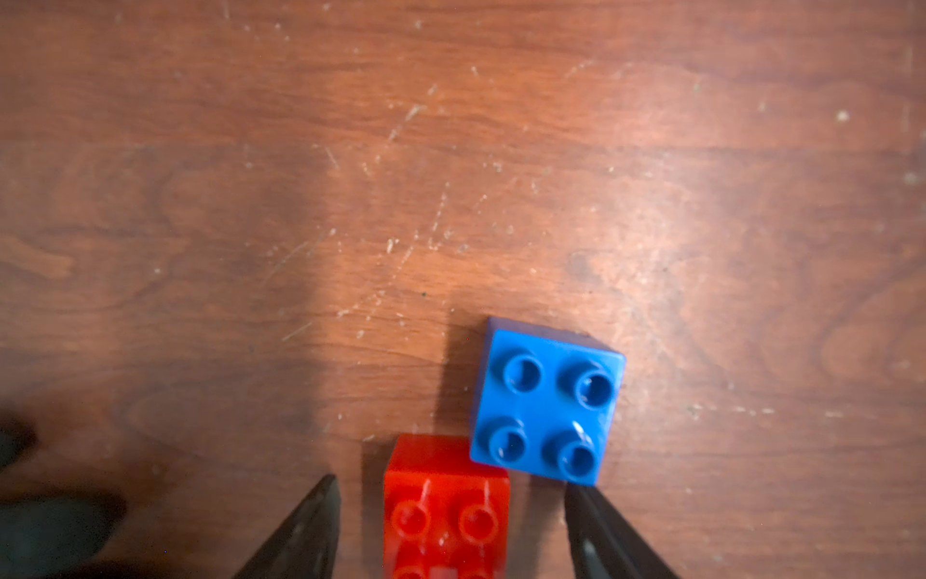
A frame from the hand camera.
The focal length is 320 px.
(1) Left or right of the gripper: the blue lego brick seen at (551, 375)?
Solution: right
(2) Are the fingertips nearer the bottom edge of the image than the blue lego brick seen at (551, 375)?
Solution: yes
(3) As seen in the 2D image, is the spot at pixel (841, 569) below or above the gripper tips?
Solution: below
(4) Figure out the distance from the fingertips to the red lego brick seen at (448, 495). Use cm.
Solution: roughly 1.3 centimeters
